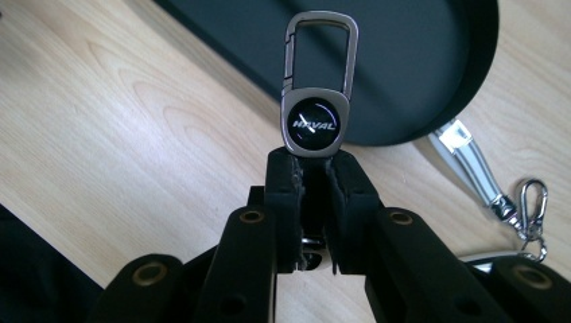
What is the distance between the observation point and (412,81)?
21.5 cm

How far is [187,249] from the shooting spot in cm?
22.4

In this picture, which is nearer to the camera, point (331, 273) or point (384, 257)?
point (384, 257)

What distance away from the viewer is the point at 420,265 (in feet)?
0.182

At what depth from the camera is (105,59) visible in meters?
0.220

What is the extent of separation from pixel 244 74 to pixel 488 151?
19.1 centimetres

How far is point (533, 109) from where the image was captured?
216 mm

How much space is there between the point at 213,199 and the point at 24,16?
0.197m

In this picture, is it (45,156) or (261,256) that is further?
(45,156)

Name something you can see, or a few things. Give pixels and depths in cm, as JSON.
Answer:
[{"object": "metal keychain", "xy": [317, 121], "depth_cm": 9.0}]

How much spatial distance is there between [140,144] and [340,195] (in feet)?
0.626

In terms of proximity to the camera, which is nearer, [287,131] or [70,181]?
[287,131]

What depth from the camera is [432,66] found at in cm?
21.4

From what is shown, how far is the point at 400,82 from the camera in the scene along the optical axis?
21.5 cm

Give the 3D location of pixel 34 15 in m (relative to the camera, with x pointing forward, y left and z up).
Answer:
(0.219, 0.188, 0.110)

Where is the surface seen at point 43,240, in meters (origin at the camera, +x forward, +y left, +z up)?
(0.228, 0.189, -0.062)

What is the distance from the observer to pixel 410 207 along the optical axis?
219 mm

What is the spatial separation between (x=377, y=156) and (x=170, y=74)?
16.7 cm
